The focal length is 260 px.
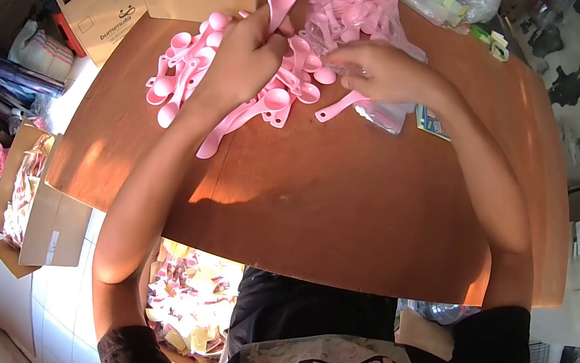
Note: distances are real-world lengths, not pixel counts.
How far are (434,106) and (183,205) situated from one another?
31.9cm

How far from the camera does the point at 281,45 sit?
219mm

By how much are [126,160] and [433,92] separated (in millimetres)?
402

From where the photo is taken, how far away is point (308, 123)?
36.9 cm

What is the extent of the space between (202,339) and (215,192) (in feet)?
2.70

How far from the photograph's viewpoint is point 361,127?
0.38 m

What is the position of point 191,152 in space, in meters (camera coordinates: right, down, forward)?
(-0.092, -0.027, 0.229)

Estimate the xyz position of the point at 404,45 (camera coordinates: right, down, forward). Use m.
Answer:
(0.228, -0.278, 0.433)

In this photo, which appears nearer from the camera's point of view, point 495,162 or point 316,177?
point 495,162

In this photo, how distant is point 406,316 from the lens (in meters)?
0.90

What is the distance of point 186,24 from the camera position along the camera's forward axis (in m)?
0.41

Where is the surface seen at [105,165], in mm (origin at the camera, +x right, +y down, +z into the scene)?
(-280, -27, 317)

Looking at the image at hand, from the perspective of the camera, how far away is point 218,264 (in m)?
0.94

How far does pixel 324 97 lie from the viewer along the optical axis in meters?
0.38

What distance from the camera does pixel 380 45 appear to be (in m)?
0.25

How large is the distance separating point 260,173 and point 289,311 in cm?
26.8

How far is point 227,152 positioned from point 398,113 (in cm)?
26.9

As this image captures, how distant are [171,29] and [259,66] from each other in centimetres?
35.6

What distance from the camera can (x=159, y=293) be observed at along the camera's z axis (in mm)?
875
